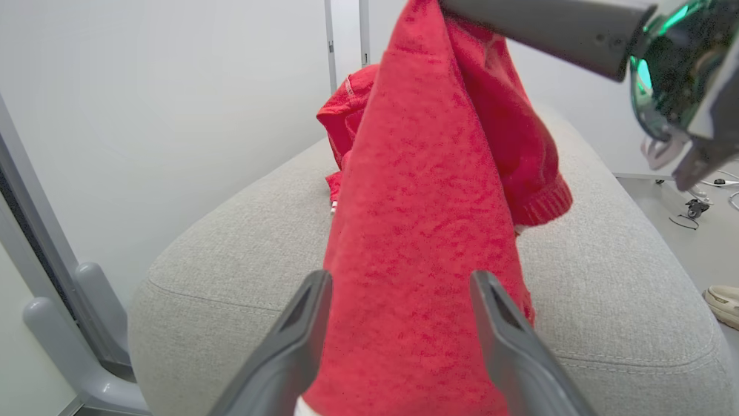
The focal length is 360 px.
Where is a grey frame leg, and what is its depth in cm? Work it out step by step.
Location: (78, 348)
Opposite edges: (24, 309), (129, 414)
Size in pixels = sqrt((129 - 24)^2 + (414 - 309)^2) = 148 px
Physical size: about 19.9 cm
Depth = focal length * physical size / size in pixels = 360 * 19.9 / 148 = 48.4 cm
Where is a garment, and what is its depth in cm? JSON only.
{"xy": [412, 297], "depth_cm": 14.9}
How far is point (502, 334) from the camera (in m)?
0.08
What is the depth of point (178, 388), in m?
0.33
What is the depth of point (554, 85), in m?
1.13
